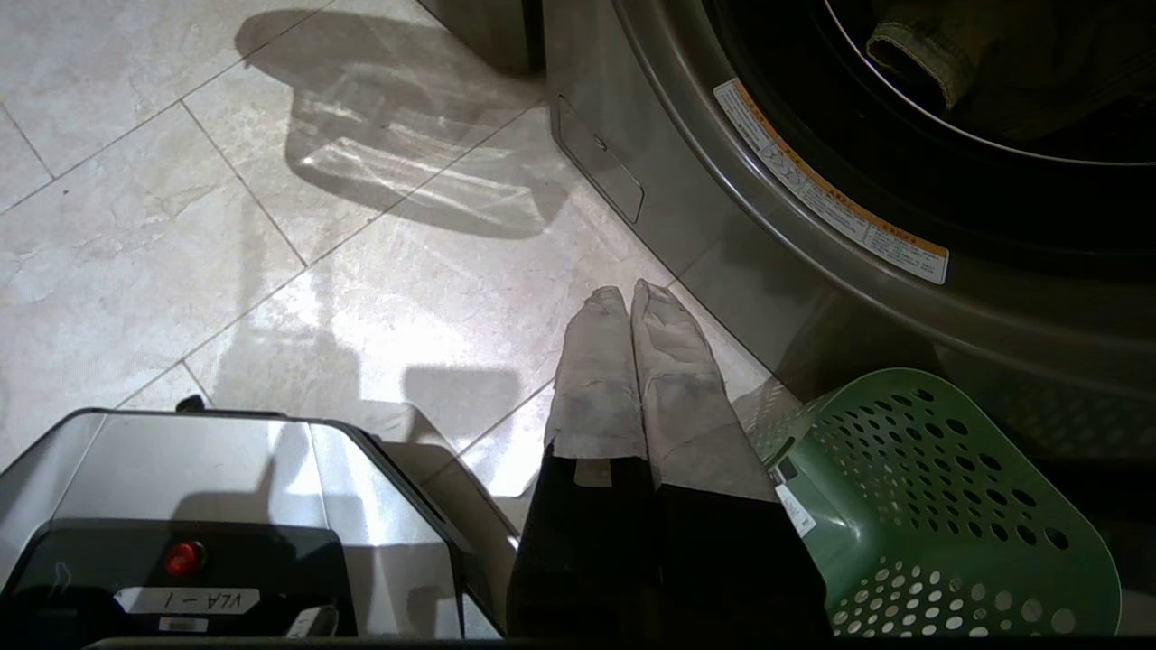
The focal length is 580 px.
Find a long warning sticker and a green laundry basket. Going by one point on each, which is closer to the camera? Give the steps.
Long warning sticker: at (908, 251), depth ≈ 44.8 cm
Green laundry basket: at (957, 552), depth ≈ 59.3 cm
Comparison: 44.8 < 59.3
Answer: long warning sticker
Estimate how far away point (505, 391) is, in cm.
77.2
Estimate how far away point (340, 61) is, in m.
0.871
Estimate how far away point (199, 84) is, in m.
0.856
